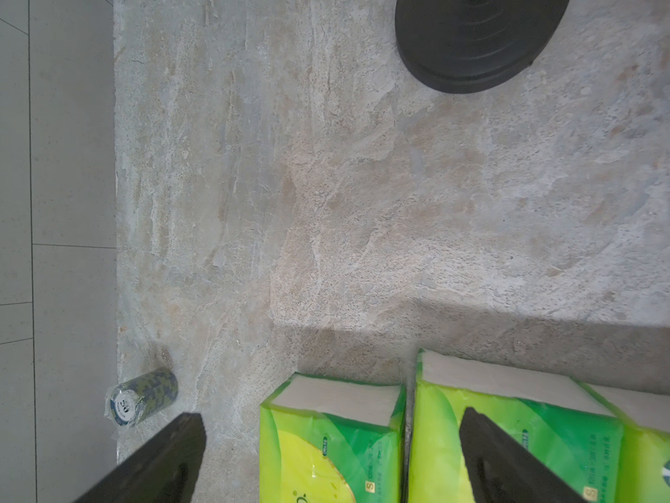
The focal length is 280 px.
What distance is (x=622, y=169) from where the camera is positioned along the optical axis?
0.183 metres

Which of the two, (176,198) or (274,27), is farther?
(176,198)

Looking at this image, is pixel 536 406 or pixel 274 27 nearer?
pixel 536 406

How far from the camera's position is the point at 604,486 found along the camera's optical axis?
0.428 ft

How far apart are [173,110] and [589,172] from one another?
36.2 centimetres

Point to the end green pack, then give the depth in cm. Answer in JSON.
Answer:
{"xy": [334, 444], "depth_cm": 16.7}

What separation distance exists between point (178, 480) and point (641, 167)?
0.922ft

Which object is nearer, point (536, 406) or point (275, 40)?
point (536, 406)

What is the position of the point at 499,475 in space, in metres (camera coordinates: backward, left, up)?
(-0.069, -0.042, -0.054)

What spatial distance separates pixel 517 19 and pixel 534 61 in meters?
0.028

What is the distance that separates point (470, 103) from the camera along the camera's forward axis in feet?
0.692

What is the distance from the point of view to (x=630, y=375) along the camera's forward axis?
178 mm

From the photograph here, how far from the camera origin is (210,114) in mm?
281

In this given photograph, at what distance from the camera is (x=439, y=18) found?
0.204m

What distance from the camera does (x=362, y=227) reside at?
23.3cm

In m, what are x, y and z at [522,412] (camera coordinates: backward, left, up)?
(-0.144, -0.098, -0.079)

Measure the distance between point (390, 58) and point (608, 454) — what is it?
0.269 m

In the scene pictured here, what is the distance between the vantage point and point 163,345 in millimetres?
294
